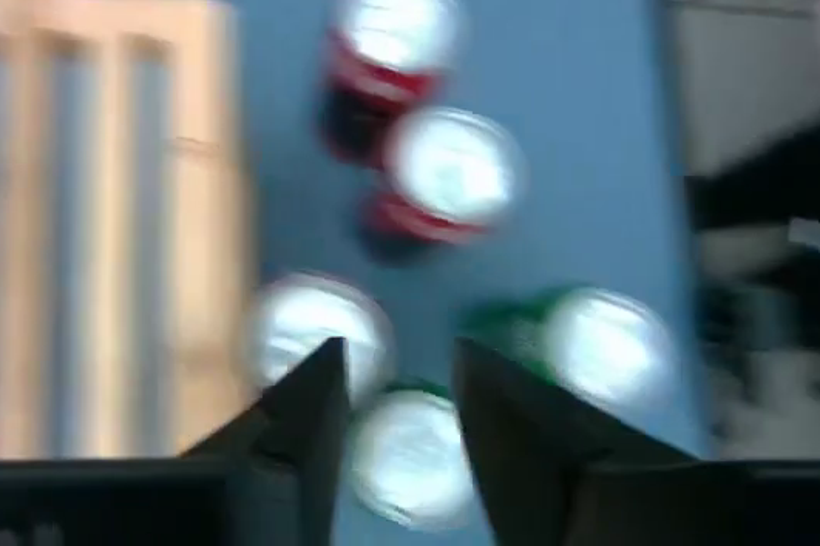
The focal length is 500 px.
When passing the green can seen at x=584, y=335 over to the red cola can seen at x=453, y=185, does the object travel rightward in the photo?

No

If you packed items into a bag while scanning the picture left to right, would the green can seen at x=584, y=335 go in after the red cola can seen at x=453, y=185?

Yes

